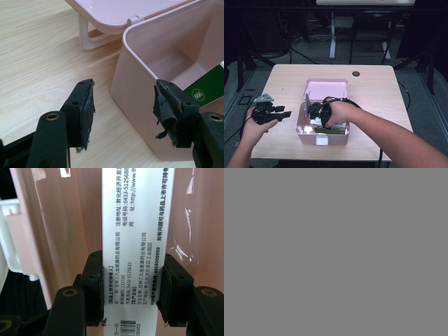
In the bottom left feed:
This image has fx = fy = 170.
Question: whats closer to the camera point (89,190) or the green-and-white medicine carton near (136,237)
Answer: The green-and-white medicine carton near (136,237), I think.

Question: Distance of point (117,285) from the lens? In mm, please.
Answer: Point (117,285) sits about 92 mm away.

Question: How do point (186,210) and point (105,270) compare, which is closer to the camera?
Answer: Point (105,270), I think.

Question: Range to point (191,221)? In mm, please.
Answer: Close to 211 mm.

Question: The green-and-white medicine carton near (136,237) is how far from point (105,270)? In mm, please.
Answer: Somewhere around 23 mm.

